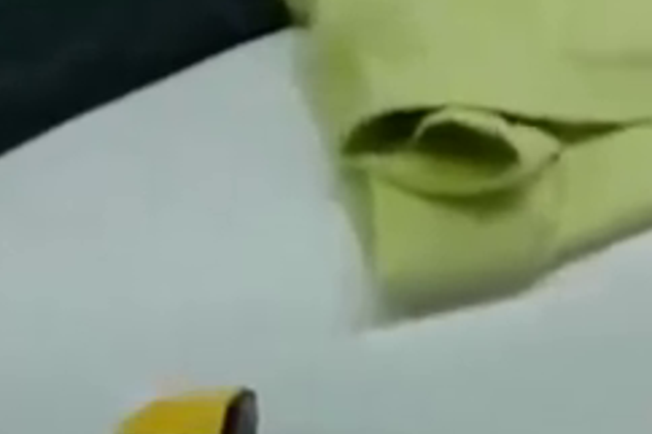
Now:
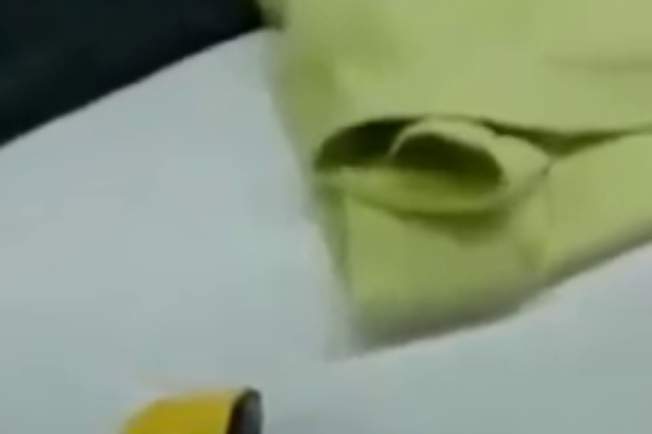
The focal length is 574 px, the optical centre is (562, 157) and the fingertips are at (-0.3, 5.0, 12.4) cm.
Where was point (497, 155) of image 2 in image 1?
[512, 141]
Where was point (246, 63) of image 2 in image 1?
[275, 58]
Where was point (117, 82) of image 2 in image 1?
[147, 78]
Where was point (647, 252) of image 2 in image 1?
out of view
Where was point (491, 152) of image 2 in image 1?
[507, 138]
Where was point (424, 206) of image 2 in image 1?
[444, 188]
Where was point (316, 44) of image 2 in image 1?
[341, 40]
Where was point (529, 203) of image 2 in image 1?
[543, 186]
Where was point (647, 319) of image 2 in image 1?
out of view
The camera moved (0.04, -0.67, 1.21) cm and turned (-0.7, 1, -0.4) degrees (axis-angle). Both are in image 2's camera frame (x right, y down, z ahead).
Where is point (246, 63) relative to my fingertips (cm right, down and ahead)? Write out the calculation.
Match in image 1: (275, 58)
Lens distortion: too large to triangulate
Depth by eye ≈ 16.4 cm
Right of the camera ≈ -10.3 cm
Down from the camera ≈ -3.1 cm
Offset = (right, down, depth) - fingertips = (-10.3, -3.1, 16.4) - (-0.3, 5.0, 12.4) = (-10.0, -8.1, 4.0) cm
Is that point where the fingertips would close? no
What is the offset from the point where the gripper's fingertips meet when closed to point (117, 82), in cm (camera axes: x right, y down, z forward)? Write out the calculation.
Match in image 1: (147, 78)
Lens distortion: too large to triangulate
Depth by eye ≈ 13.7 cm
Right of the camera ≈ -13.8 cm
Down from the camera ≈ -2.3 cm
Offset = (right, down, depth) - fingertips = (-13.8, -2.3, 13.7) - (-0.3, 5.0, 12.4) = (-13.5, -7.3, 1.3) cm
Is that point where the fingertips would close? no
